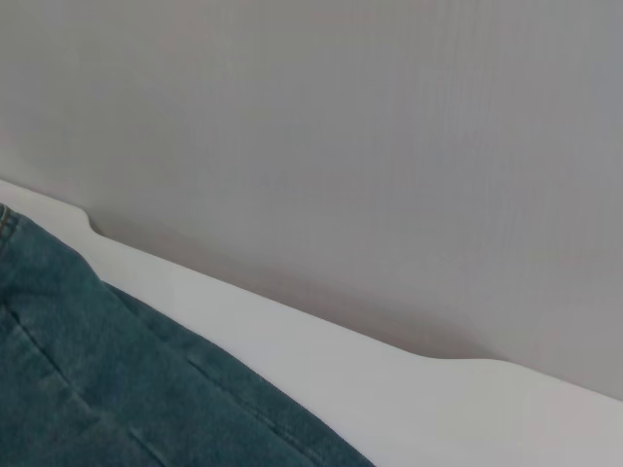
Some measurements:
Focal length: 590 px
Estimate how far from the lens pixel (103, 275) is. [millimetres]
449 mm from the camera.
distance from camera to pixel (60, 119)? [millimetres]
Pixel (60, 119) sits about 503 mm away.
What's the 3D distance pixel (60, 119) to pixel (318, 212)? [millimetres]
roughly 260 mm
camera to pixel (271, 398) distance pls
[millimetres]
Close to 332 mm.
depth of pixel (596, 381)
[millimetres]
Close to 331 mm.
